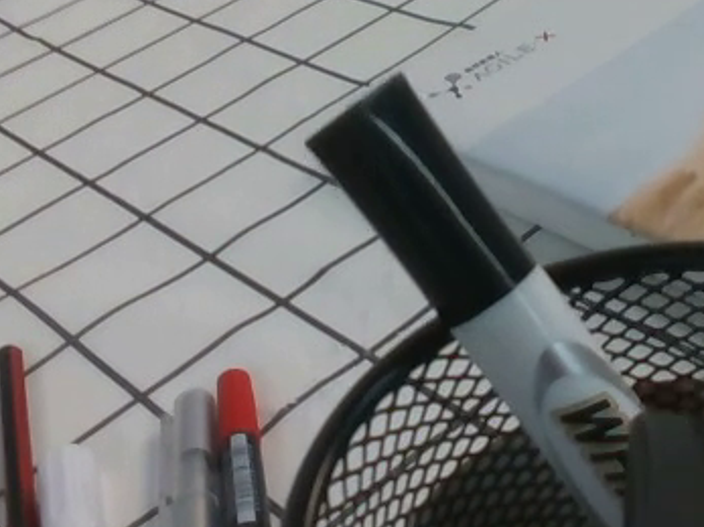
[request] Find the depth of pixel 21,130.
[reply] It's roughly 48.8 cm from the lens.
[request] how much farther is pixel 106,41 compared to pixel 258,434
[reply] Just about 23.6 cm.
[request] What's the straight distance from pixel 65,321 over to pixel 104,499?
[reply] Around 8.2 cm, point to point.
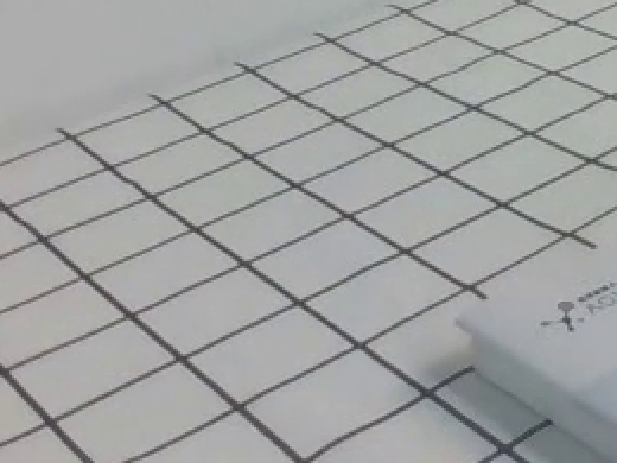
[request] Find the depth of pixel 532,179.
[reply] It's roughly 57.8 cm from the lens.
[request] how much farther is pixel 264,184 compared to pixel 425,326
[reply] Just about 11.4 cm.
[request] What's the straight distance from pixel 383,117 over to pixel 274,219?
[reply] Around 9.6 cm, point to point.
